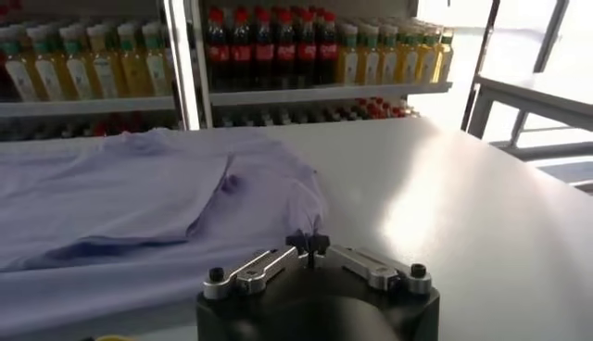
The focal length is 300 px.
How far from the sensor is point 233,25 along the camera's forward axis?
0.94 metres

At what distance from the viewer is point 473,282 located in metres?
0.23

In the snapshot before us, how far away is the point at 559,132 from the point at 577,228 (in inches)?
104.48

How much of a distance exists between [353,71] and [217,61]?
1.497 feet

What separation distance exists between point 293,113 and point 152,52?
0.57m

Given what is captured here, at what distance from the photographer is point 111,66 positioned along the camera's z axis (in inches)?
35.24

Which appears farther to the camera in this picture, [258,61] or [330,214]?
[258,61]

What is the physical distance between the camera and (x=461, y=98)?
5.583 feet

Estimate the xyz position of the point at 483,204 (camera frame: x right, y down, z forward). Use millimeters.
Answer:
(196, 34, 322)

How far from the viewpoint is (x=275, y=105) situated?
1.27m

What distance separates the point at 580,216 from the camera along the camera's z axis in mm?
305

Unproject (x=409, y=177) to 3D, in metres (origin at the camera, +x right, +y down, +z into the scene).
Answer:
(0.134, 0.007, 0.370)

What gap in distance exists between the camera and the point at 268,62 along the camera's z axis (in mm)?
985

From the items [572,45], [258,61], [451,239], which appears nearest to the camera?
[451,239]

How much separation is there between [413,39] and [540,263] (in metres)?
0.98

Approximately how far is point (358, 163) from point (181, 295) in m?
0.26

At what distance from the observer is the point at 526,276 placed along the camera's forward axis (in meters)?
0.24

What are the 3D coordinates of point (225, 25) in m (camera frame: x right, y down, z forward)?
(-0.228, -0.450, 0.930)

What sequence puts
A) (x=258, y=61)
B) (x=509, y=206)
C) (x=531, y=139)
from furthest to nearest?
(x=531, y=139) → (x=258, y=61) → (x=509, y=206)

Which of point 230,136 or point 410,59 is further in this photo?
point 410,59

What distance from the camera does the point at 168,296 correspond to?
234 mm

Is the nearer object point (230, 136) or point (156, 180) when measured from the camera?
point (156, 180)

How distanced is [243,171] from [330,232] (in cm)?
11.8
